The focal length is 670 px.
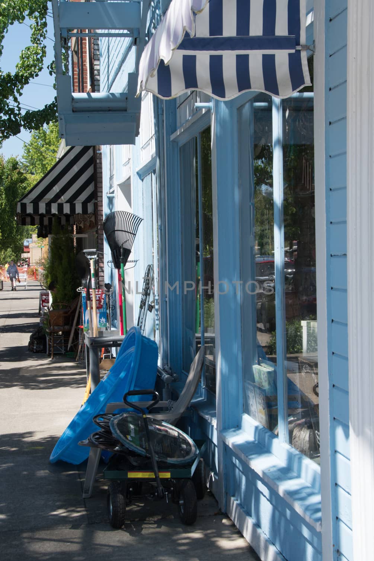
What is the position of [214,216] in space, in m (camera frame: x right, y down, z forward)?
(0.19, -0.44, 4.62)

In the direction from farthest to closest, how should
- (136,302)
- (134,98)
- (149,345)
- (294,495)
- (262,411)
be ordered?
(136,302) → (134,98) → (149,345) → (262,411) → (294,495)

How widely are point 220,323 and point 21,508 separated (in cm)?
198

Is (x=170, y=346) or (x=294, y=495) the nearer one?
(x=294, y=495)

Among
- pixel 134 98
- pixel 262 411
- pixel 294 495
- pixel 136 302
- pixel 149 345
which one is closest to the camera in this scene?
pixel 294 495

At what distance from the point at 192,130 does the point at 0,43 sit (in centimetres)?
755

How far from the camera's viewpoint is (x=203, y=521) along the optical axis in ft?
14.7

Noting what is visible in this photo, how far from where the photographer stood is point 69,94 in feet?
22.3

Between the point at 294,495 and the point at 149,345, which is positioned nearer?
the point at 294,495

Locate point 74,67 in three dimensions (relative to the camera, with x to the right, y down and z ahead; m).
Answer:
(-2.71, -5.15, 16.13)

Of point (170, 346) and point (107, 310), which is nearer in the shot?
point (170, 346)

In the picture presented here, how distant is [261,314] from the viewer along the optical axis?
4.23 metres

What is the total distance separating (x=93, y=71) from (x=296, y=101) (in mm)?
9588

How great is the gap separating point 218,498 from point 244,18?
3.26m

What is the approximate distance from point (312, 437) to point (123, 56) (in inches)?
275

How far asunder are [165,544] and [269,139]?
2.57 m

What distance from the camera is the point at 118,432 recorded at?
4398 millimetres

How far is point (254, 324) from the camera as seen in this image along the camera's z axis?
4.37 metres

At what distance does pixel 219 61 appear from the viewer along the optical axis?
3.22 metres

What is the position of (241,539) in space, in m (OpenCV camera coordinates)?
(0.34, 1.63, 4.16)

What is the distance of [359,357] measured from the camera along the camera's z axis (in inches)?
98.1

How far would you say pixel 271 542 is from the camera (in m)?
3.73

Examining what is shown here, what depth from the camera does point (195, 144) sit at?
5.86 m
